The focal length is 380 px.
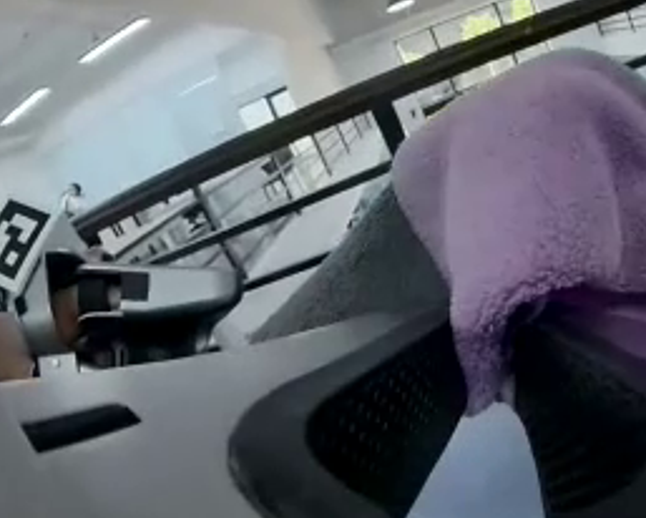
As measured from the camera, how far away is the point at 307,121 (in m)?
0.980

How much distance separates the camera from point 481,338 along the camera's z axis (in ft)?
0.306

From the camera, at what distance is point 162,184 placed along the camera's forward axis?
1.164 m

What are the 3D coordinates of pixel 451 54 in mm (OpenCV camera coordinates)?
(288, -496, 807)

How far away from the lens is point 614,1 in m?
0.598

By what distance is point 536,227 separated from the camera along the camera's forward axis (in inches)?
3.35

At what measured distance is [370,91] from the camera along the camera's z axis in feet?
2.964

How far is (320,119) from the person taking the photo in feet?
3.182

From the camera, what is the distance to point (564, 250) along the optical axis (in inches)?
3.23

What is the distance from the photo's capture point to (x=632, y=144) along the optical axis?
0.075 meters
